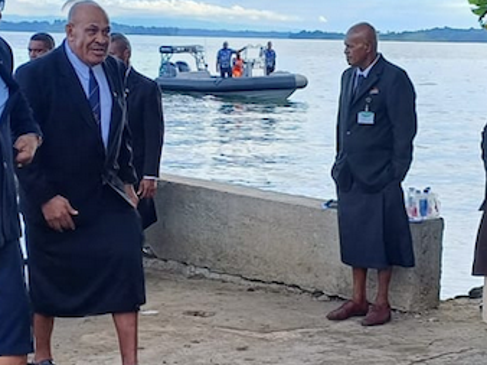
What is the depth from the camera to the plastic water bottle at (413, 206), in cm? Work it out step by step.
Opposite edges: (411, 187), (413, 221)
True size across the line of sight ~ 21.9 cm
Apparent size = sqrt((413 - 411)**2 + (221 - 187)**2) = 34 px
Focal length ~ 1120 px
Depth = focal length * true size / apparent size = 1120 * 21.9 / 34 = 721.4 cm
